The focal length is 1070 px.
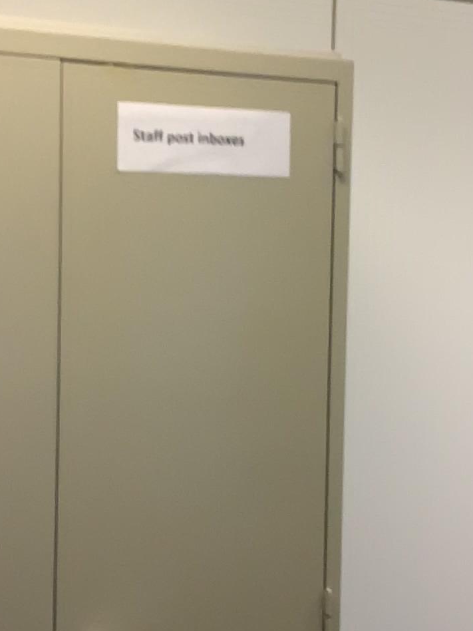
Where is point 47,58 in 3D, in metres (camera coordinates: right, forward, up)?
(-0.28, 1.58, 0.38)

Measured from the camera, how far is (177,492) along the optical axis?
172 centimetres

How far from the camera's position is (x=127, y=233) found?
164 cm

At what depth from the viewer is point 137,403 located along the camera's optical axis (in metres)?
1.68

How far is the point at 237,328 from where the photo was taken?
5.70 feet

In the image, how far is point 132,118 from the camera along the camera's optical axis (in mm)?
1632

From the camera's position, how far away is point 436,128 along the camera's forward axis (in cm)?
246

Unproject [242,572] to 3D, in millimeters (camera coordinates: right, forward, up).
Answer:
(9, 1785, -423)

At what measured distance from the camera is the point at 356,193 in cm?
239

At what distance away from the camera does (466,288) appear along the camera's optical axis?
254 cm

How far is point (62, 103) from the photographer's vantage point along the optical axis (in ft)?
5.22
